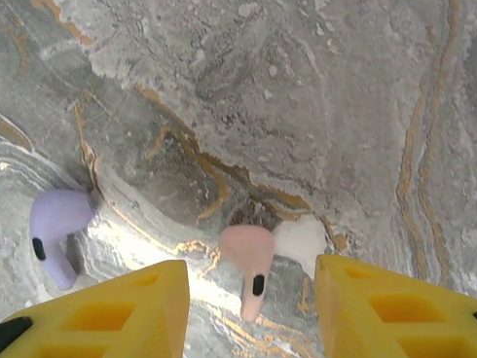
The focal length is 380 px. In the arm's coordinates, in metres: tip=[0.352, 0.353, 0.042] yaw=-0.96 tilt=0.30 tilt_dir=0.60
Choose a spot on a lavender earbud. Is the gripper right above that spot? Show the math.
Lavender earbud: pixel (56, 232)
Going straight down, the gripper lands at: (251, 245)
Gap right in the image: about -0.054 m
Gap up in the image: about 0.007 m
Image right, in the arm's axes = (cos(yaw), sin(yaw)) = (cos(-0.96), sin(-0.96)) = (0.574, -0.819)
Image up, in the arm's axes = (-sin(yaw), cos(yaw)) = (0.819, 0.574)
Move = gap right * image right + gap up * image up = -0.054 * (0.574, -0.819) + 0.007 * (0.819, 0.574) = (-0.025, 0.048) m
Target = tip + move = (0.352, 0.353) + (-0.025, 0.048) = (0.327, 0.401) m
Distance to move = sqrt((-0.025)^2 + 0.048^2) = 0.054 m
Lined up (within 0.02 m)? 0.054 >= 0.02, so no
